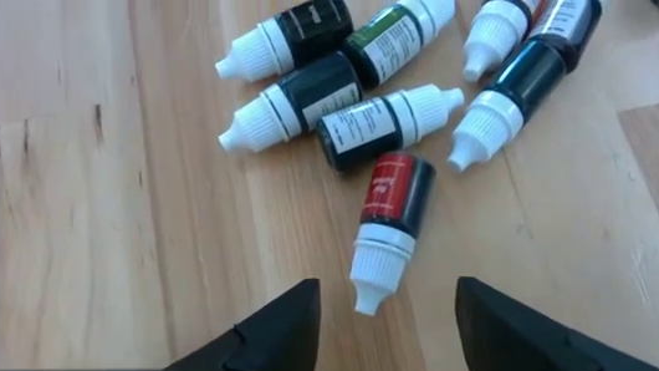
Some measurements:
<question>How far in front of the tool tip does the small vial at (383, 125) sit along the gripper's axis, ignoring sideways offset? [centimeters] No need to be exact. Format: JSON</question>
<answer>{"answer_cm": 3}</answer>
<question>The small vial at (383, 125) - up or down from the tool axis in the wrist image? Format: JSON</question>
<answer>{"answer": "up"}</answer>
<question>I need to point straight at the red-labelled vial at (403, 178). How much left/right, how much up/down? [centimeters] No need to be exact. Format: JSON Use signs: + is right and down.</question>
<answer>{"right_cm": 0, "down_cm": -3}</answer>
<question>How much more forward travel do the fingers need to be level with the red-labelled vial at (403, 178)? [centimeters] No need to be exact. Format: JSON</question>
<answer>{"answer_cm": 2}</answer>
